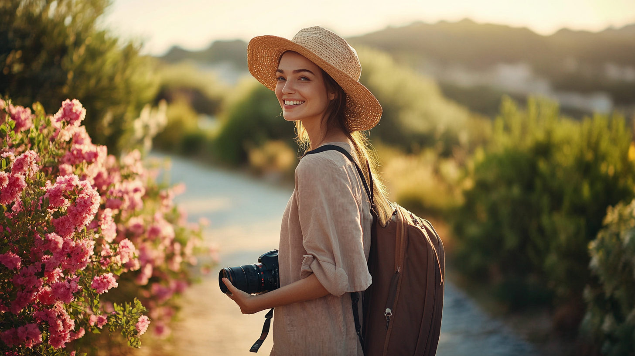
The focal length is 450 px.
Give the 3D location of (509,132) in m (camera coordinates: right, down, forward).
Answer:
(2.53, -0.60, 5.92)

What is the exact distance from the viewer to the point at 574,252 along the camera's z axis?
12.4 feet

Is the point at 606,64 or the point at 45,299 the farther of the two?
the point at 606,64

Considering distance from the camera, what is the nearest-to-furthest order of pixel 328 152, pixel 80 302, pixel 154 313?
pixel 328 152, pixel 80 302, pixel 154 313

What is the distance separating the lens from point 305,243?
4.97ft

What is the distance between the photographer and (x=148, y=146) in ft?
17.1

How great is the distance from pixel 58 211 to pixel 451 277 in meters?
4.97

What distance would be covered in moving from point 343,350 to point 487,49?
6363cm

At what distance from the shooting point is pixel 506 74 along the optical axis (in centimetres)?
4825

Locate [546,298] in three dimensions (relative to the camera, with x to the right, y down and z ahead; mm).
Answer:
(2241, 1179, 4383)

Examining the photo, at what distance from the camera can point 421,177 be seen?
7688mm

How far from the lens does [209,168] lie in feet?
46.2

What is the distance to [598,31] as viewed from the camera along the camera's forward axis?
40.6m

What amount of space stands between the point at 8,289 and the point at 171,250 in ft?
6.39

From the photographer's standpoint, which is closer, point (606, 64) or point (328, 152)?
point (328, 152)

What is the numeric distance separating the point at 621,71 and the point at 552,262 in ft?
130

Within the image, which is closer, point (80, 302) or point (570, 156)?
point (80, 302)

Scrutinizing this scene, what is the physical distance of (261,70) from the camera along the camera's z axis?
88.7 inches

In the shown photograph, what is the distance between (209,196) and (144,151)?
5108mm

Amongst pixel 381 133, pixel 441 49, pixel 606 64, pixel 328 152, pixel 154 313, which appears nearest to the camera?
pixel 328 152

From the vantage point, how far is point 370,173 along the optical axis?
1793 mm

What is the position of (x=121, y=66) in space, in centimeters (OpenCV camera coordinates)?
(-199, -113, 455)

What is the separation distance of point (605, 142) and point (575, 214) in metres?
0.71
